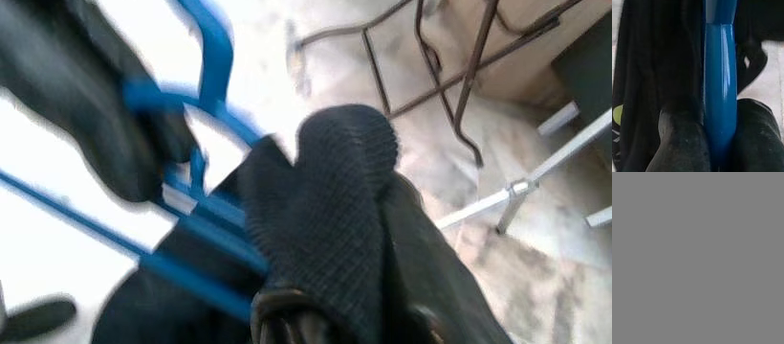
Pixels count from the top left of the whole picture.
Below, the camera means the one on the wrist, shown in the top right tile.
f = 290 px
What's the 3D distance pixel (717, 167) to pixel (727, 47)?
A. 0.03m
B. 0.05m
A
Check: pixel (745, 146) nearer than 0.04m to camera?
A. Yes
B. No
B
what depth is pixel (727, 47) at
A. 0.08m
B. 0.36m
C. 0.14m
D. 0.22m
A
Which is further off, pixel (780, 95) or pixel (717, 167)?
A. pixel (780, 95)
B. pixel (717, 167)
A
